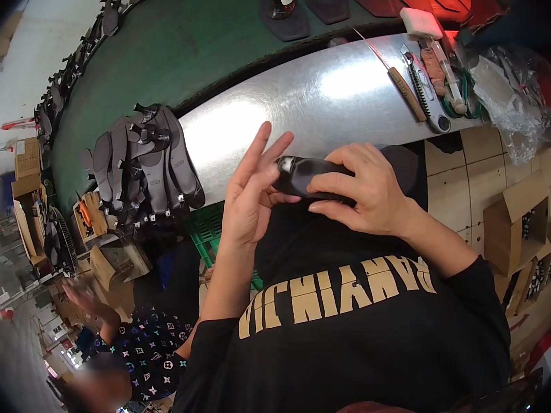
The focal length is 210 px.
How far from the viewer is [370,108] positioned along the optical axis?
29.1 cm

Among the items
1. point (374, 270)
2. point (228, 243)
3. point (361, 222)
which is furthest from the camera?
point (228, 243)

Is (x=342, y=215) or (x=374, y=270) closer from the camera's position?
(x=374, y=270)

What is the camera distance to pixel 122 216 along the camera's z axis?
0.394 metres

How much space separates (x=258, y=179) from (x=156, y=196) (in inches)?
11.78

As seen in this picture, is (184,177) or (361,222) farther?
(184,177)

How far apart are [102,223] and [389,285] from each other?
2.627 feet

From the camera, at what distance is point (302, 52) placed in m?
0.299

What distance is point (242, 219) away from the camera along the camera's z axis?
236mm

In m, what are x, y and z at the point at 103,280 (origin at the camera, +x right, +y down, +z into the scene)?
(-0.727, 0.314, 0.633)

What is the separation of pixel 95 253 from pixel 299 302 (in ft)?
2.916

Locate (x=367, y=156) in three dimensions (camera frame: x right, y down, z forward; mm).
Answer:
(101, -55, 212)

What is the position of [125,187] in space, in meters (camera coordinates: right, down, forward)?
(-0.362, -0.047, 0.414)

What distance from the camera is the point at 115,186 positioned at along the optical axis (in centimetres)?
39.9

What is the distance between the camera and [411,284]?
0.585 ft

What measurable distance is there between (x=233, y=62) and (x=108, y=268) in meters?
0.827

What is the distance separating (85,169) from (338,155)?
2.951 feet

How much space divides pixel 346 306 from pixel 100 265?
91.6 centimetres

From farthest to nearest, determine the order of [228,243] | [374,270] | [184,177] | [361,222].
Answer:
[184,177], [228,243], [361,222], [374,270]

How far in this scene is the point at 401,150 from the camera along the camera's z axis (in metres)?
0.282

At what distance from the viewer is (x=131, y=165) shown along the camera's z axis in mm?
403

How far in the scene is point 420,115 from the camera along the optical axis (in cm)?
25.6

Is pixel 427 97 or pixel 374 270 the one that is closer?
pixel 374 270
